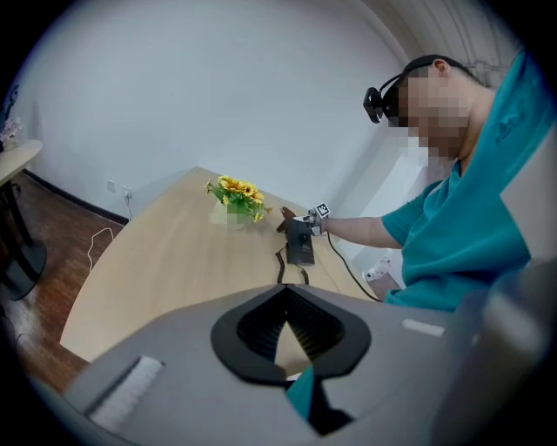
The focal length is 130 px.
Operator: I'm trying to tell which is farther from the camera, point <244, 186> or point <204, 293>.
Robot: Point <244, 186> is farther.
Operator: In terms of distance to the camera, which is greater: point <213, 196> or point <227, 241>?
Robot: I think point <213, 196>.
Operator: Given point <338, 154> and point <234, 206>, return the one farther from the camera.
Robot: Point <338, 154>.
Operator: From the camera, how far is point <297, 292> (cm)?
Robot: I'd say 9.3 centimeters.
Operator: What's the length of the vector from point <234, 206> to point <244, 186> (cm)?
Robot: Around 7.1 centimeters, point to point.
